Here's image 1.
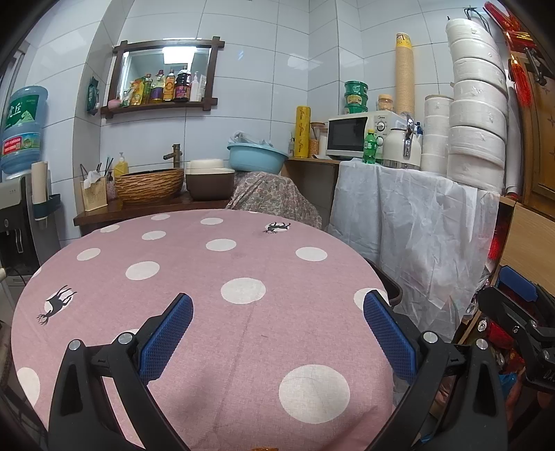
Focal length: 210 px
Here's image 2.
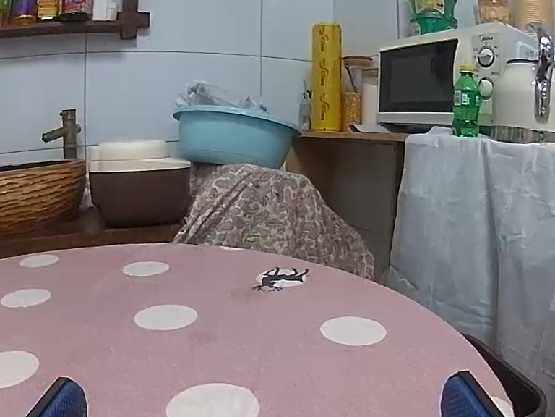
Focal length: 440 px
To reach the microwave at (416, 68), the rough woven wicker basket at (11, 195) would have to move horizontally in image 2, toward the right.
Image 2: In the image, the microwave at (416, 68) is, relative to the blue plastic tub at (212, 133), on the right.
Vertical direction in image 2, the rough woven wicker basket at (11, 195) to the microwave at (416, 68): up.
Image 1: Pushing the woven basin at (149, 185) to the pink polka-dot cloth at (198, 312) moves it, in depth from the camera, closer
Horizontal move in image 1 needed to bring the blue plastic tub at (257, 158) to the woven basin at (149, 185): left.
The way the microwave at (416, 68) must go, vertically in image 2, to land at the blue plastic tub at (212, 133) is down.
